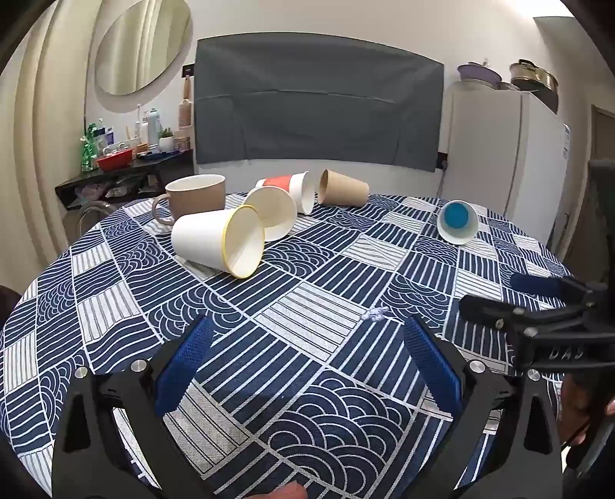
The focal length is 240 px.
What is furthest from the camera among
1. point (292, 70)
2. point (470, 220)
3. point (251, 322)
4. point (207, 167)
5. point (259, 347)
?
point (207, 167)

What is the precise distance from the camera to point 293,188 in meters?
0.366

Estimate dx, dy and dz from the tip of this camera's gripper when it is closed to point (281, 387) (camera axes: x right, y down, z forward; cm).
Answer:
(-1.6, 5.7, 0.8)

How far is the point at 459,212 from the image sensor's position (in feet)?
1.206

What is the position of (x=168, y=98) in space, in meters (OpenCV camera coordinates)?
(-0.613, -0.676, 0.757)

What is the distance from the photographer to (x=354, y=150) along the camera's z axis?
3.194 ft

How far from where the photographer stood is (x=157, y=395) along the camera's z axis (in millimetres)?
55

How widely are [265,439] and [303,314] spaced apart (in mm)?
114

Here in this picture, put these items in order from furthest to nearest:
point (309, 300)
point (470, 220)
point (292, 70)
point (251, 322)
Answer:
1. point (292, 70)
2. point (470, 220)
3. point (309, 300)
4. point (251, 322)

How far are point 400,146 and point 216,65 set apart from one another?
91.2cm

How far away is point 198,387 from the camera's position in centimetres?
12.9

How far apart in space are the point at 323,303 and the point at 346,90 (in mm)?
973

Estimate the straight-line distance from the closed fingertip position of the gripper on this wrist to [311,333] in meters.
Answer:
0.062

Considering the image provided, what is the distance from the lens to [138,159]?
0.731m

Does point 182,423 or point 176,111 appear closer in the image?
point 182,423

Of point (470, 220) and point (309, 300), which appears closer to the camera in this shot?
point (309, 300)

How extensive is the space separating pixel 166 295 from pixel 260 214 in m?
0.164

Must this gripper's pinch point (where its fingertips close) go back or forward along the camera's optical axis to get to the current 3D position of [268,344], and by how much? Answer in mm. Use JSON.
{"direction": "forward", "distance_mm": 39}

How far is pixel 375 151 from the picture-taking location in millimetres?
982

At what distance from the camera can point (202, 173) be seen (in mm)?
962

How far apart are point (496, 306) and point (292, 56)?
42.24 inches

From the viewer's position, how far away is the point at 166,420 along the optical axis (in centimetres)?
10.1

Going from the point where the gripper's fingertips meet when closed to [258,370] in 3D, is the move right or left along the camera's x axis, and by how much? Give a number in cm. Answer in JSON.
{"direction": "left", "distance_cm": 3.3}

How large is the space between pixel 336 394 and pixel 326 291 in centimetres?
11.0

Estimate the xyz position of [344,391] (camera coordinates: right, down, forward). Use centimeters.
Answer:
(2.5, 9.5, 13.7)

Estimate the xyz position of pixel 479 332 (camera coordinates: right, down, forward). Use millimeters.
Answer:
(168, 81, 175)
